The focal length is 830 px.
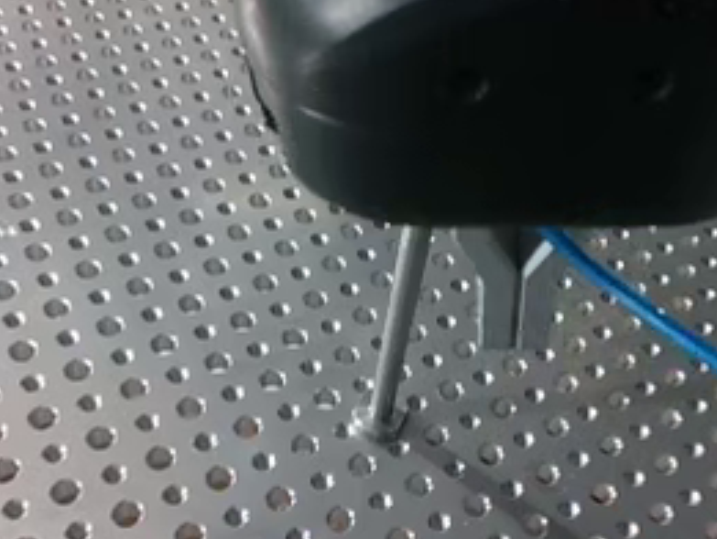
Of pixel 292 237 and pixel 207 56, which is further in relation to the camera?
pixel 207 56

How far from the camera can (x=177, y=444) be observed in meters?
0.278

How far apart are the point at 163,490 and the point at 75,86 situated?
0.670ft

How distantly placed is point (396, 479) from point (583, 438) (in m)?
0.070

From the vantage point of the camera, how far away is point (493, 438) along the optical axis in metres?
0.288

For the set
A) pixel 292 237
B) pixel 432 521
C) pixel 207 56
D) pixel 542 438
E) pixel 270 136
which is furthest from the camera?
pixel 207 56

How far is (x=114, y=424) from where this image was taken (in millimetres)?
281

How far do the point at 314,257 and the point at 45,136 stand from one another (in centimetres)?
12.6

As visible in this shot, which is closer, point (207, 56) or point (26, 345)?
point (26, 345)

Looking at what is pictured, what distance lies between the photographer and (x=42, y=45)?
0.411 metres

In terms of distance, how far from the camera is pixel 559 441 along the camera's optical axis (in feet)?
0.949

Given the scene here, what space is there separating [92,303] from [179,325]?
0.105 ft

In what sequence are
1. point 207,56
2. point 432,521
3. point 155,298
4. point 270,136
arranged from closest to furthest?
point 432,521 < point 155,298 < point 270,136 < point 207,56

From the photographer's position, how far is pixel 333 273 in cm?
33.2

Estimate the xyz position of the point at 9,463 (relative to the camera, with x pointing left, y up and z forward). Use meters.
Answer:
(0.107, -0.060, 0.272)

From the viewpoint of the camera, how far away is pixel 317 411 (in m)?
0.290

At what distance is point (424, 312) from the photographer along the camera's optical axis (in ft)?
1.059

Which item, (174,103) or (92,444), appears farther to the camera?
(174,103)

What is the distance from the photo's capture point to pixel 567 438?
0.952 ft

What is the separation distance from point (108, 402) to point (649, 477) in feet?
0.610

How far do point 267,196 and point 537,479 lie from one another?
0.162 metres

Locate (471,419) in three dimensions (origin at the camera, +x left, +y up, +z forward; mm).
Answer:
(-40, -53, 294)

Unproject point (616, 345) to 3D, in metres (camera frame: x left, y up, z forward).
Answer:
(-0.101, -0.030, 0.320)
